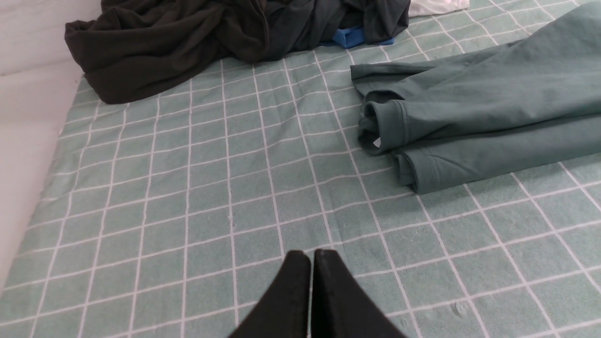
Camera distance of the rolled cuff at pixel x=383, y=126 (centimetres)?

The camera is 41.8 cm from the rolled cuff at pixel x=383, y=126.

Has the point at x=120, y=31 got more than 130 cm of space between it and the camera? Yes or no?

no

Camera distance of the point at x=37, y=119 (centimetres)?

Close to 67.7 cm.

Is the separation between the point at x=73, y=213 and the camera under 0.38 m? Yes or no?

no

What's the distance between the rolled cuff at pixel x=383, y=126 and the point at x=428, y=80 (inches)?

Around 5.6 in.

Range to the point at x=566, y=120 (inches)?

The camera is 16.2 in from the point at x=566, y=120.

